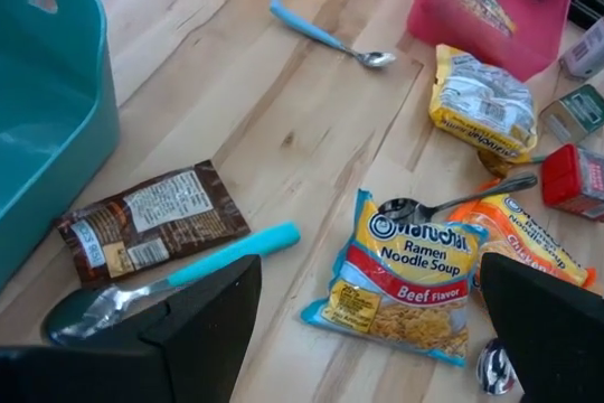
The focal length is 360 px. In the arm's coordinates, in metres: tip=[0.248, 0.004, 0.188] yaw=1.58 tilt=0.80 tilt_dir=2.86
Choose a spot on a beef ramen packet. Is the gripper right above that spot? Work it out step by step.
Beef ramen packet: pixel (395, 302)
Spot straight below the gripper: (283, 325)
Offset right in the image ≈ 0.079 m
Offset up in the image ≈ 0.014 m
Image right, in the arm's axes = (cos(yaw), sin(yaw)) = (cos(1.58), sin(1.58)) = (-0.009, 1.000)
Image up, in the arm's axes = (-sin(yaw), cos(yaw)) = (-1.000, -0.009)
Move = offset right × image right + offset up × image up = 0.079 × (-0.009, 1.000) + 0.014 × (-1.000, -0.009) = (-0.015, 0.079) m
New position = tip + move = (0.248, 0.004) + (-0.015, 0.079) = (0.233, 0.083) m
Distance to move = √((-0.015)² + 0.079²) = 0.080 m
Lined up (within 0.02 m)? 0.080 ≥ 0.02, so no
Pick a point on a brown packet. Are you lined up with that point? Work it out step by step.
Brown packet: pixel (171, 217)
Spot straight below the gripper: (283, 325)
Offset right in the image ≈ -0.094 m
Offset up in the image ≈ 0.078 m
Image right, in the arm's axes = (cos(yaw), sin(yaw)) = (cos(1.58), sin(1.58)) = (-0.009, 1.000)
Image up, in the arm's axes = (-sin(yaw), cos(yaw)) = (-1.000, -0.009)
Move = offset right × image right + offset up × image up = -0.094 × (-0.009, 1.000) + 0.078 × (-1.000, -0.009) = (-0.077, -0.095) m
New position = tip + move = (0.248, 0.004) + (-0.077, -0.095) = (0.171, -0.091) m
Distance to move = √((-0.077)² + (-0.095)²) = 0.122 m
Lined up (within 0.02 m)? 0.122 ≥ 0.02, so no
